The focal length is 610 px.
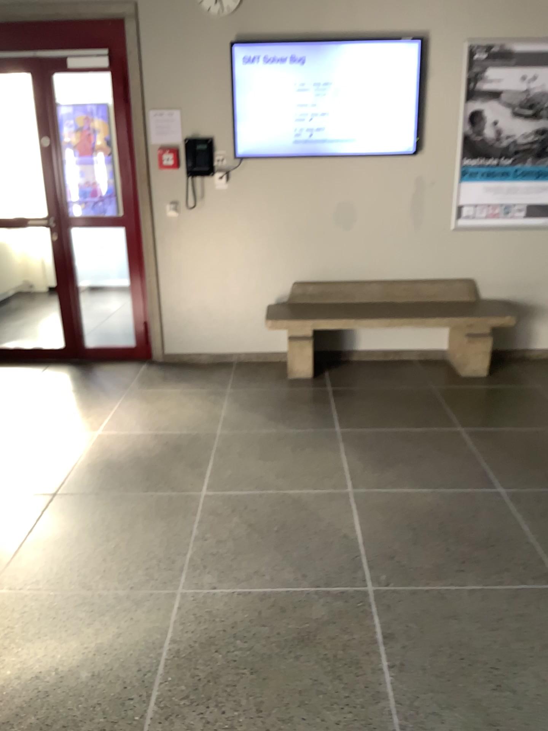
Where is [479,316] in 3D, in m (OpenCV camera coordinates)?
(1.47, -0.33, 4.41)

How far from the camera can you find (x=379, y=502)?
2.74 meters

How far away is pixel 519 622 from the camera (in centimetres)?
203

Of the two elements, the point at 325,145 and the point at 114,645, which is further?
the point at 325,145

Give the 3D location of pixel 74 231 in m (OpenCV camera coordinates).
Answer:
(-1.56, -1.03, 4.78)

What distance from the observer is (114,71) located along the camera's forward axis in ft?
13.6

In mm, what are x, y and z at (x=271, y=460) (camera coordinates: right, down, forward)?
(-20, 494, 3148)

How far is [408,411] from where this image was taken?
372 centimetres

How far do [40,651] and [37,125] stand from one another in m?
3.63

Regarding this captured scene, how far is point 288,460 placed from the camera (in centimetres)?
314

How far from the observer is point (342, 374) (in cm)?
439

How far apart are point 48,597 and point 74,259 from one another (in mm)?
3108

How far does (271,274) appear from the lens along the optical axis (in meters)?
4.56

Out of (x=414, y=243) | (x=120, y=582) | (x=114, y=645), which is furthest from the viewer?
(x=414, y=243)

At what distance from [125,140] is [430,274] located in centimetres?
239

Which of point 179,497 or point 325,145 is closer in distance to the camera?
point 179,497

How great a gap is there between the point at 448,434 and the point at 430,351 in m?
1.41

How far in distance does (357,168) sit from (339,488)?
244 centimetres

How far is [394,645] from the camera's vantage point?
6.36 ft

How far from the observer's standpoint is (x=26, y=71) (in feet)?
13.8

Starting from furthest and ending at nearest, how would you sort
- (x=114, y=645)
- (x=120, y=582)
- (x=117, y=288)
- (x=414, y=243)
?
(x=117, y=288), (x=414, y=243), (x=120, y=582), (x=114, y=645)

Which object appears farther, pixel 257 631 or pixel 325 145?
pixel 325 145

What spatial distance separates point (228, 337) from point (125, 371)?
0.81 m
